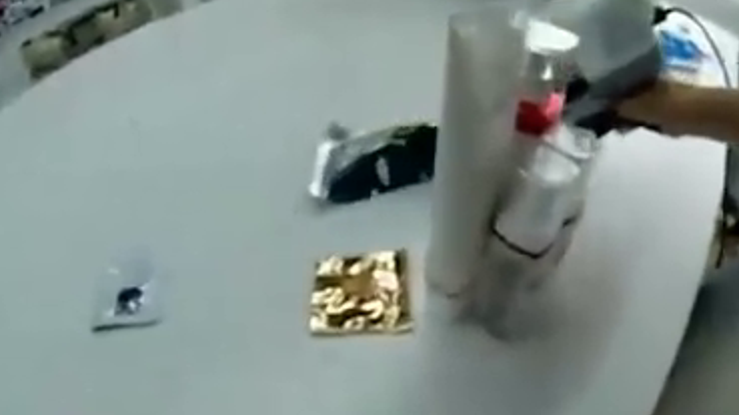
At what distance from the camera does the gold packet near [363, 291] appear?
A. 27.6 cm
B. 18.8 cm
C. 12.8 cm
A.
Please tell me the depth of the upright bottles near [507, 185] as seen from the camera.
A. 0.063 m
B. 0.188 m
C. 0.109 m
B.
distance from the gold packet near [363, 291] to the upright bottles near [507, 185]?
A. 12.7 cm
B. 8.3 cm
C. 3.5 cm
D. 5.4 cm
A.
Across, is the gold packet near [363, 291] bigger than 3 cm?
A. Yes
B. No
A.
